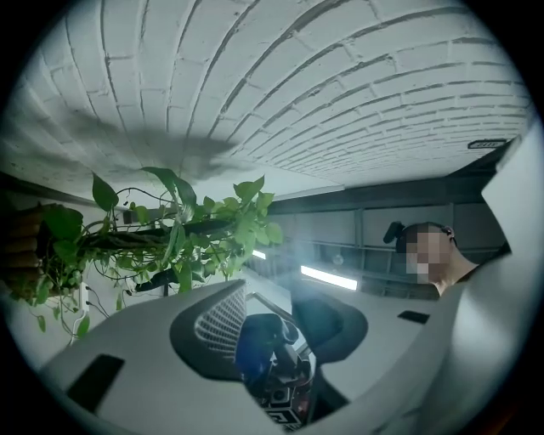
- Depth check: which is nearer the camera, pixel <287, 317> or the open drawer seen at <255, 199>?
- no open drawer visible
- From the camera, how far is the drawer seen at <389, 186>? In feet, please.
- drawer not found
- Which is farther away in this picture, the plant seen at <196, 225> or pixel <362, 283>?
- pixel <362, 283>
